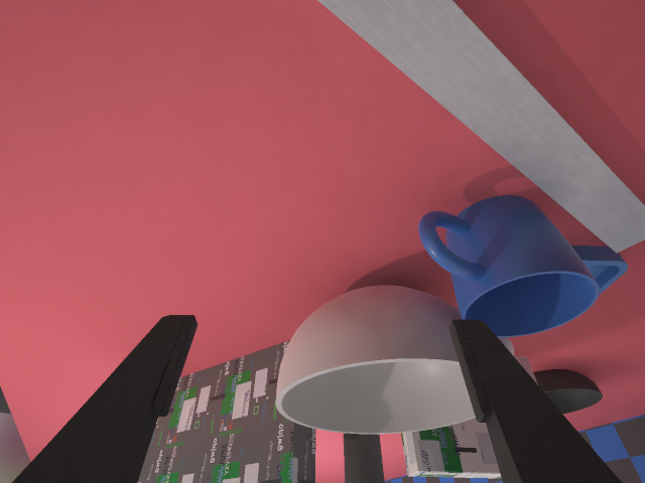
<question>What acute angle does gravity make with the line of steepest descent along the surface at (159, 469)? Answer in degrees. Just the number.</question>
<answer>0</answer>
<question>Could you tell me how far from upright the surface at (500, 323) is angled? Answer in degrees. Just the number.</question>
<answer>2</answer>
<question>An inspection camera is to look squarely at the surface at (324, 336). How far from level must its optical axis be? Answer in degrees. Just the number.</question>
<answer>8</answer>
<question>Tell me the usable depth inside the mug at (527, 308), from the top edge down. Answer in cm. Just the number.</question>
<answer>6.3</answer>
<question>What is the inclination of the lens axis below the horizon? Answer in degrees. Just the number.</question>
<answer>41</answer>
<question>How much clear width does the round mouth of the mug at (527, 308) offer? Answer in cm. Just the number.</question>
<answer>7.1</answer>
